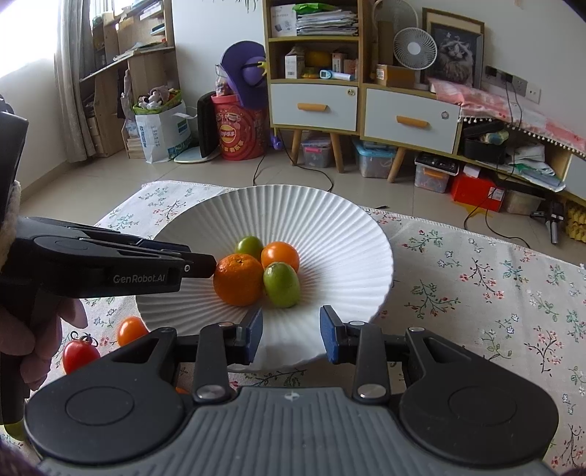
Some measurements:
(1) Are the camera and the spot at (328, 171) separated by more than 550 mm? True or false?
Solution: true
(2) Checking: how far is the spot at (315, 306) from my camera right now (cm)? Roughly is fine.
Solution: roughly 20 cm
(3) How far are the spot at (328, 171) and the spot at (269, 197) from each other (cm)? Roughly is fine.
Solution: roughly 93 cm
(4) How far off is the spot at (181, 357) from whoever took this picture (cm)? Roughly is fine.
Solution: roughly 9 cm
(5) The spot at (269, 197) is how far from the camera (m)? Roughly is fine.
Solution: roughly 0.29 m
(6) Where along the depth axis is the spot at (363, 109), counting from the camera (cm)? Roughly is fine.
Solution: roughly 89 cm
